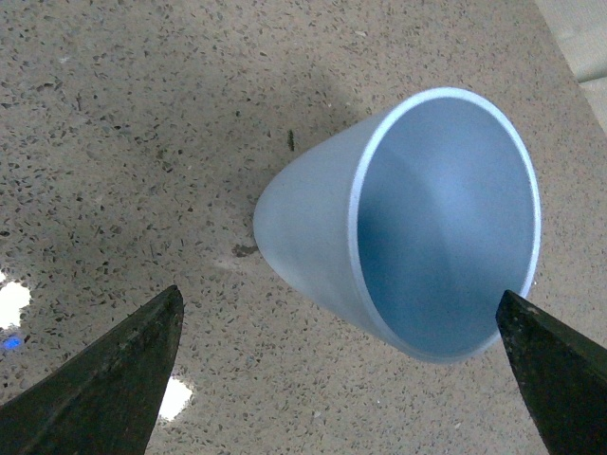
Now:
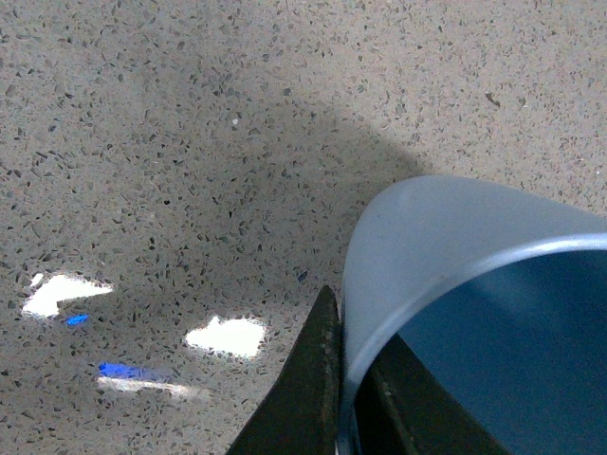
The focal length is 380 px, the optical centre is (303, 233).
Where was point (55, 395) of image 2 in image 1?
out of view
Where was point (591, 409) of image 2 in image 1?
out of view
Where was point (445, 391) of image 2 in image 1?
on the gripper
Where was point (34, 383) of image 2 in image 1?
out of view
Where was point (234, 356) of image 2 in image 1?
out of view
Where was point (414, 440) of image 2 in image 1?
on the gripper
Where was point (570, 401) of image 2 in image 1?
out of view
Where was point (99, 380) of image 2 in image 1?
out of view
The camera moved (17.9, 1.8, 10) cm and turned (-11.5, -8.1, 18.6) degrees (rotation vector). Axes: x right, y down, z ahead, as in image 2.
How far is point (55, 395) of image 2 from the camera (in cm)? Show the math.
Same point in image 1: out of view, so can't triangulate
Estimated depth ≈ 13.3 cm
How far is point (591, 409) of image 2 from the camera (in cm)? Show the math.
Same point in image 1: out of view, so can't triangulate
Estimated depth ≈ 10.9 cm
